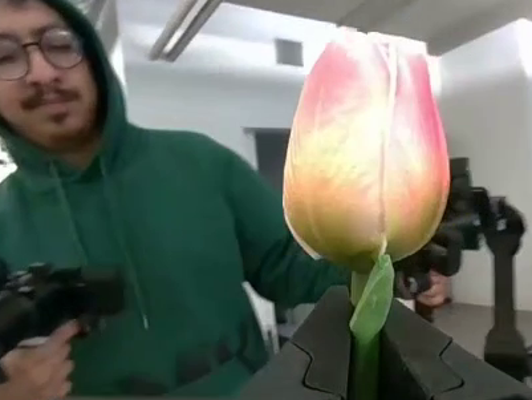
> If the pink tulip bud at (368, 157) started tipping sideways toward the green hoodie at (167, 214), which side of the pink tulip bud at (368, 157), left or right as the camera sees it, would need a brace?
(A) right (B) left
(B) left
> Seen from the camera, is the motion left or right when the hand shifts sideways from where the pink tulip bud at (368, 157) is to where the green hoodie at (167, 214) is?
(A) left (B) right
(A) left
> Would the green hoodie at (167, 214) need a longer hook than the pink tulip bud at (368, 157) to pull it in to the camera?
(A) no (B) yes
(B) yes
